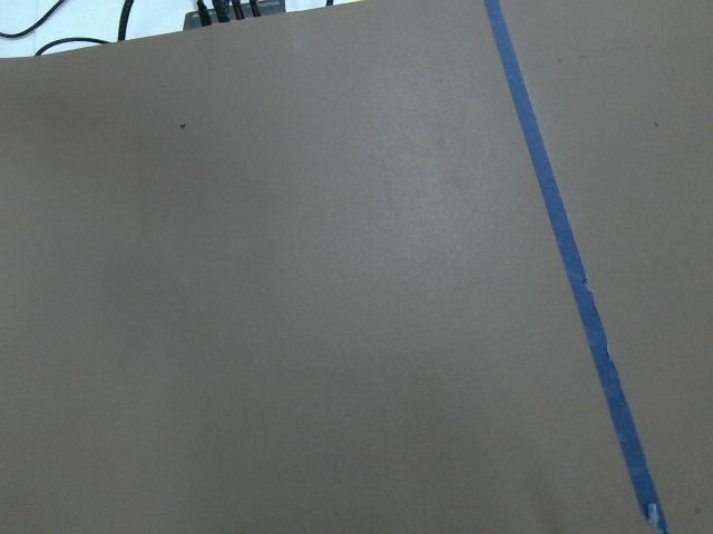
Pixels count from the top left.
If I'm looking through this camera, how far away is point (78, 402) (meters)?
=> Around 0.276 m
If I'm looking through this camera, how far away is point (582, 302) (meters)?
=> Around 0.282 m
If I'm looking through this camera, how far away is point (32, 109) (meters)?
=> Around 0.344 m
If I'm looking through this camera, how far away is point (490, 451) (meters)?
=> Around 0.258 m
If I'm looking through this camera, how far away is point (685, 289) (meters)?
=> Around 0.282 m
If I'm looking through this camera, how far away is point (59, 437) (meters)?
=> Around 0.270 m
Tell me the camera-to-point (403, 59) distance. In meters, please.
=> Around 0.345 m
